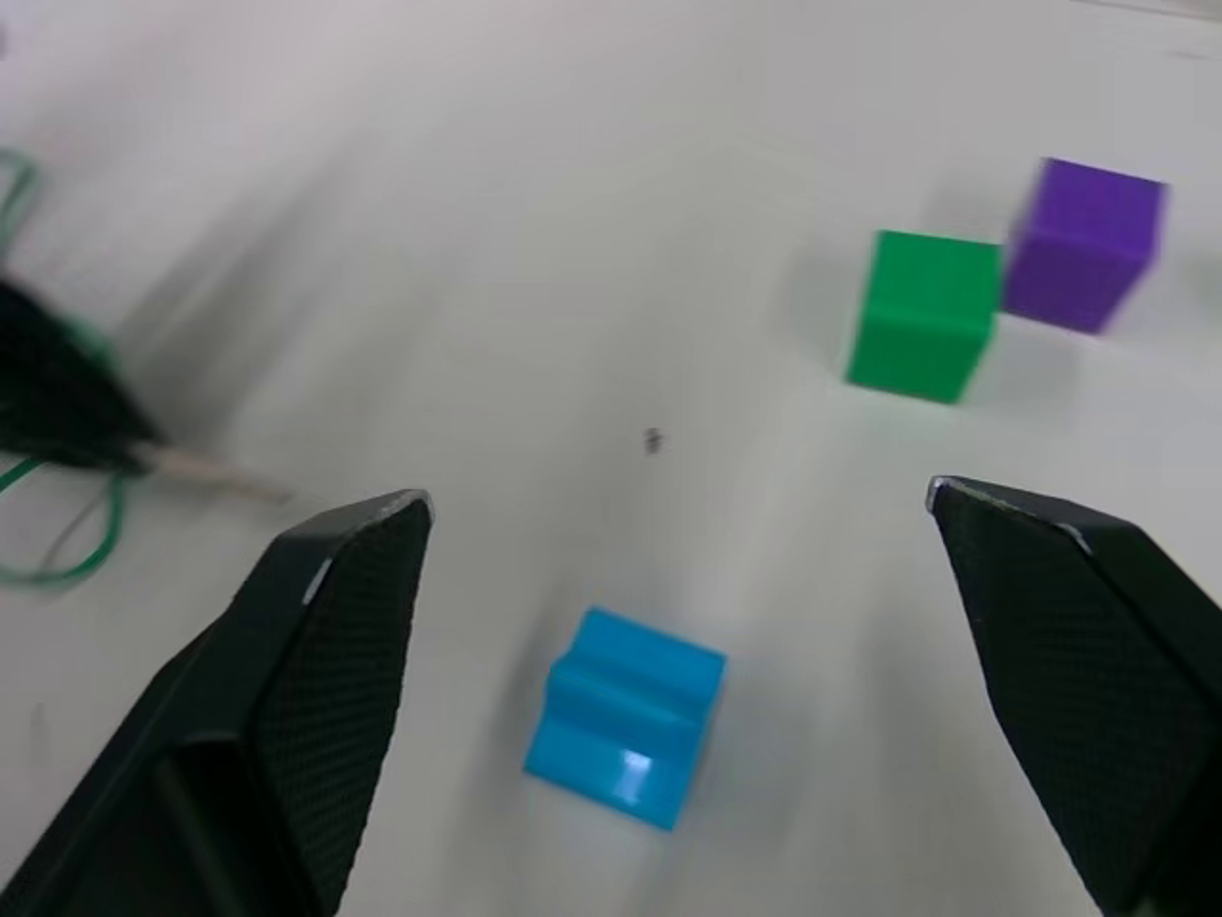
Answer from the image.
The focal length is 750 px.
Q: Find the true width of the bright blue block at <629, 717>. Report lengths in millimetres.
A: Looks like 32 millimetres.
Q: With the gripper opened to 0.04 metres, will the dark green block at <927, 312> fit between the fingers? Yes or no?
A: Yes.
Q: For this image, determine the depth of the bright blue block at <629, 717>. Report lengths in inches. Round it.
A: About 6 inches from the camera.
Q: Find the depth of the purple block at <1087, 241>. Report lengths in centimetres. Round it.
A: Roughly 18 centimetres from the viewpoint.
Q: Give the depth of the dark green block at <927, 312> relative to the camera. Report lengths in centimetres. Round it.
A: I'd say 17 centimetres.
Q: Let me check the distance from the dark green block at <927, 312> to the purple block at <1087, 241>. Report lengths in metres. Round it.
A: About 0.05 metres.
